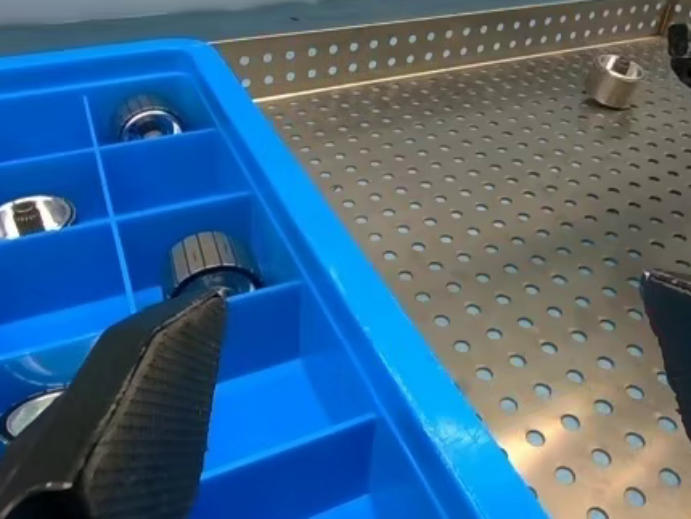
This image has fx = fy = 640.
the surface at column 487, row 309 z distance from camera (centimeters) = 27.2
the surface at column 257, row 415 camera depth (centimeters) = 21.4
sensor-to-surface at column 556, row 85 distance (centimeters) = 45.4
